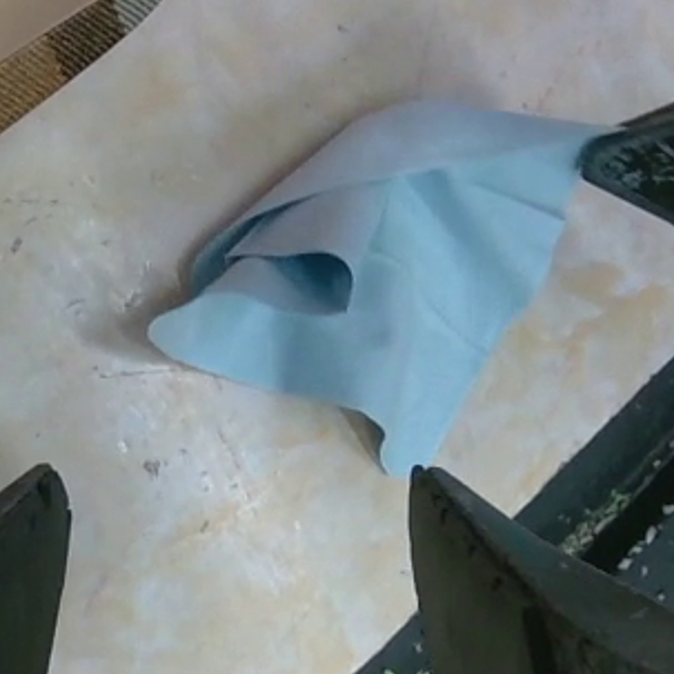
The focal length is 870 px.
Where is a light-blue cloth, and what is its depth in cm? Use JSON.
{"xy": [368, 288], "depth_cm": 24.1}
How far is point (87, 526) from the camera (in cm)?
21.6
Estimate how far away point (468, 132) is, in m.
0.24
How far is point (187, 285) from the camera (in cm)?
22.7
